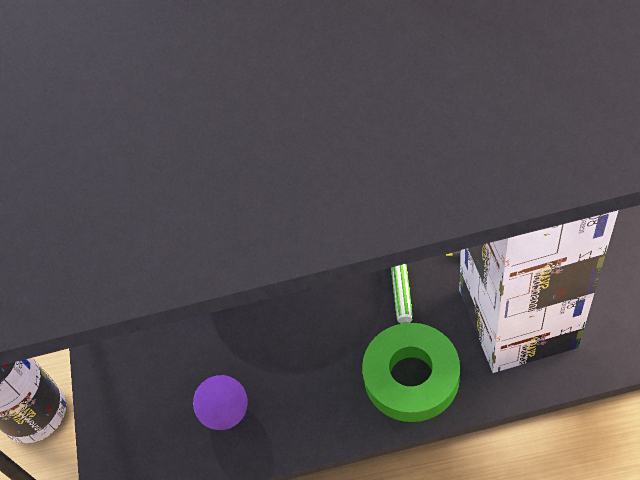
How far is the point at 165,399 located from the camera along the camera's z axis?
0.694 meters

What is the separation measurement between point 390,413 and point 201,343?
0.532ft

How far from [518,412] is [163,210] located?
328 mm

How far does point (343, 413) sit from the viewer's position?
0.671 m

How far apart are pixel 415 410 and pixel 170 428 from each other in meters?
0.185

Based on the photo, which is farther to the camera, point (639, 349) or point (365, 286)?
point (365, 286)

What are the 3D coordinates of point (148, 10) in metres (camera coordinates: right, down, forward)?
(-0.103, -0.138, 0.544)

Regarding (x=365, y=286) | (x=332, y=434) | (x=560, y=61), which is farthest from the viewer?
(x=365, y=286)

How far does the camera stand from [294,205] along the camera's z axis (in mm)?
455

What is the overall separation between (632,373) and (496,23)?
0.299 metres

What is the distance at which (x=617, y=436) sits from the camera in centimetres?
65.1

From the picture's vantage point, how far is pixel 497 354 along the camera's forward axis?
64.8cm

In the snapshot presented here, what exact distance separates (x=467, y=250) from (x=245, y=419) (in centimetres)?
20.8

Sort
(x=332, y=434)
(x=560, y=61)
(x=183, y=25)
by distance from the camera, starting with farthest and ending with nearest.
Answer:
1. (x=332, y=434)
2. (x=183, y=25)
3. (x=560, y=61)

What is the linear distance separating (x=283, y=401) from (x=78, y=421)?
0.521 ft

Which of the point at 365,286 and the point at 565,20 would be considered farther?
the point at 365,286

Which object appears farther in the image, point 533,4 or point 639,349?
point 639,349

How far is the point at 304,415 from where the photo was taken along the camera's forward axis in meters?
0.674

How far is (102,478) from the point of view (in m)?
0.666

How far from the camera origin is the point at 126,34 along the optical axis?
0.535 meters

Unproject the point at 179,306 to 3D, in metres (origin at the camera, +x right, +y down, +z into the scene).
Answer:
(-0.067, 0.032, 0.431)

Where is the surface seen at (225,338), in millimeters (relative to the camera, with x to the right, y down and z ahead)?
(-75, 78, 716)

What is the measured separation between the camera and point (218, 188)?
1.530 ft
